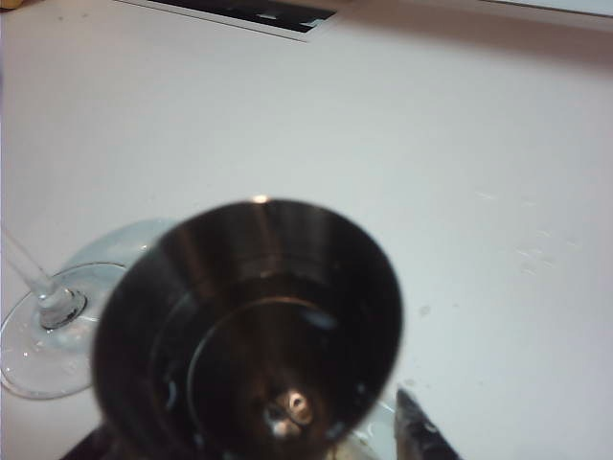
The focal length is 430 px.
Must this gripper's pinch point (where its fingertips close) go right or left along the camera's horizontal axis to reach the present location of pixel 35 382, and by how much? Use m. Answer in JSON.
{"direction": "left", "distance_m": 0.110}

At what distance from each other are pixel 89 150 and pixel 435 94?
0.259 metres

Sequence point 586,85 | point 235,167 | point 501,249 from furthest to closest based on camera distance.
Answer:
point 586,85 → point 235,167 → point 501,249

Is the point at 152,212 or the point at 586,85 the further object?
the point at 586,85

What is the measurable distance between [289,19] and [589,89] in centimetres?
29.0

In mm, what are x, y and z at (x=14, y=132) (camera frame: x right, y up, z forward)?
(-237, 76, 348)

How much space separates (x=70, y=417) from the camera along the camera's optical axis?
0.178m

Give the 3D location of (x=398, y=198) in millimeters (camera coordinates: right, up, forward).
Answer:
(50, 17, 252)

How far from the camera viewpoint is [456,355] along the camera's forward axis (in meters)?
0.182

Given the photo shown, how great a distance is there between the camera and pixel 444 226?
0.233 meters

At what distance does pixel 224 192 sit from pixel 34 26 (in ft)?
1.438

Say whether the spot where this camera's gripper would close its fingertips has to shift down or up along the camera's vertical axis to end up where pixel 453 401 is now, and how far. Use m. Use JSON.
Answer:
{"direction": "down", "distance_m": 0.029}

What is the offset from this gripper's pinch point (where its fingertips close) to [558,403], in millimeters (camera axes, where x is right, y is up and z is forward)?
(102, -29, 69)

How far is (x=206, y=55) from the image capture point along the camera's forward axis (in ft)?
1.371

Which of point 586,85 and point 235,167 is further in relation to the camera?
point 586,85

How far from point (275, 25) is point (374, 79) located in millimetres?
157

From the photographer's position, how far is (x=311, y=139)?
30.3 centimetres

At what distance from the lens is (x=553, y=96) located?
12.27 inches

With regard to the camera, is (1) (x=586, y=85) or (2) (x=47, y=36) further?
(2) (x=47, y=36)

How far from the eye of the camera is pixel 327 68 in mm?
375

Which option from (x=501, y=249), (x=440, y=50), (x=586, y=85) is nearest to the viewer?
(x=501, y=249)

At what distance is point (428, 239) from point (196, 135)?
18.7 cm

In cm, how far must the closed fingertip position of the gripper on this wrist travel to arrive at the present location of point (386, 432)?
8.6

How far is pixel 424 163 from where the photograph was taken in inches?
10.74

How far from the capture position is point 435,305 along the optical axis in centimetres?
20.0

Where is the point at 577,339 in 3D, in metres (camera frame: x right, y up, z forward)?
(0.110, -0.046, 0.182)

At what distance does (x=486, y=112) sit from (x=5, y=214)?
1.065ft
